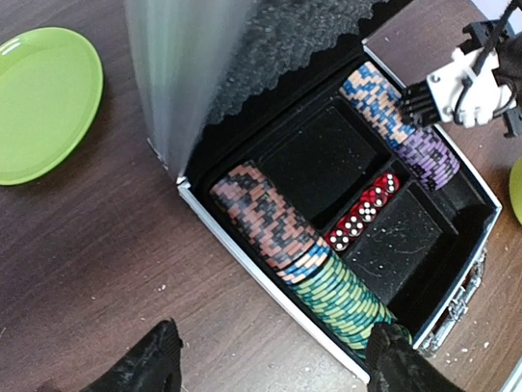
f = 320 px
My fingers reach the green plate at (29,104) once I move 21 cm to the left, 5 cm up and 16 cm forward.
